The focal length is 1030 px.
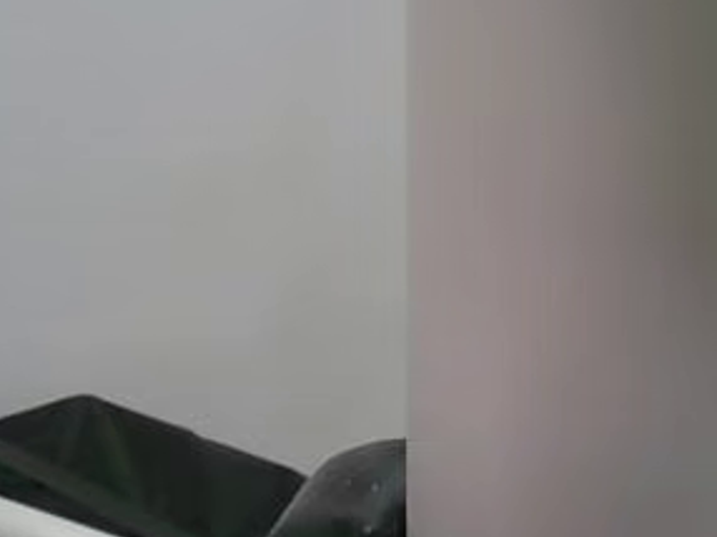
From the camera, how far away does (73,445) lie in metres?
0.67

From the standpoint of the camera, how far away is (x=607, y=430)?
5.6 centimetres

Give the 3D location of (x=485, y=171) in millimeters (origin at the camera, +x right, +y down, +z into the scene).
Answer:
(7, -5, 57)

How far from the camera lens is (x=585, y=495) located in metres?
0.06

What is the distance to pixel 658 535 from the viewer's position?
0.187ft

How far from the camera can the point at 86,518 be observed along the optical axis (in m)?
0.56

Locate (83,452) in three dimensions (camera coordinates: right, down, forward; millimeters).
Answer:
(-169, 116, 652)

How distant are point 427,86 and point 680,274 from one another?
0.02m

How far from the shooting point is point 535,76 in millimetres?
55

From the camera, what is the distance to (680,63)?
0.170 ft

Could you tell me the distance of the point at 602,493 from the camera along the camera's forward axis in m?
0.06

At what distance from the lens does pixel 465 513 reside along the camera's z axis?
0.205ft

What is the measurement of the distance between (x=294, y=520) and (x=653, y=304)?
3.2 cm

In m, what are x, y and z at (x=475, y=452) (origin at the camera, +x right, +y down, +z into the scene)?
(0.007, 0.011, 0.061)
